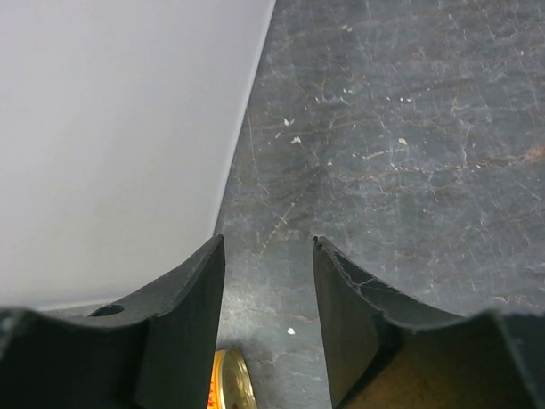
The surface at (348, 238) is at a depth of 355 mm.
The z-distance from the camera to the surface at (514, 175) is 329 mm.
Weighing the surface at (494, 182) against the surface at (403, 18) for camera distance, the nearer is the surface at (494, 182).
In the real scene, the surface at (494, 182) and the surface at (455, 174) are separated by 35 mm, point to point.
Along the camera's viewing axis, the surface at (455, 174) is 342 mm out.
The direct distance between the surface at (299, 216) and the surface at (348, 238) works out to 56 mm.
